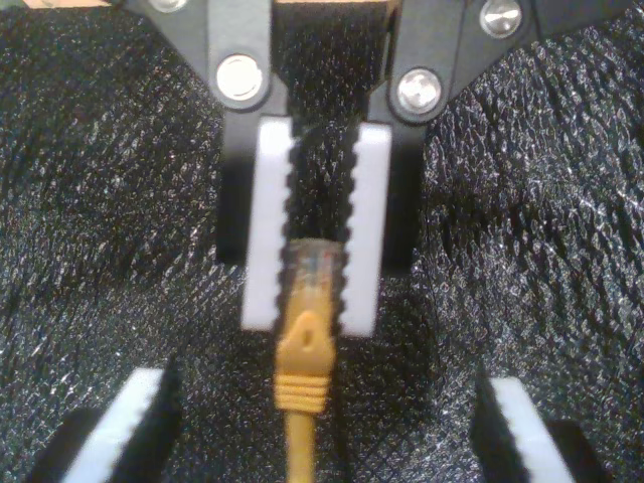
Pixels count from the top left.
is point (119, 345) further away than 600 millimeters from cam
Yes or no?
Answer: no
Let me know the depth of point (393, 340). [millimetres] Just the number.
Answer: 372
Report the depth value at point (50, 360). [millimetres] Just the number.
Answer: 384
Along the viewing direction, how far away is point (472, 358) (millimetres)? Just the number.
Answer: 368
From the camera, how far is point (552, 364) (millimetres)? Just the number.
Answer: 365
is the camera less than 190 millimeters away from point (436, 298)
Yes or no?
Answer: no
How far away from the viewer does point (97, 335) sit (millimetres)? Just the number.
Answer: 383
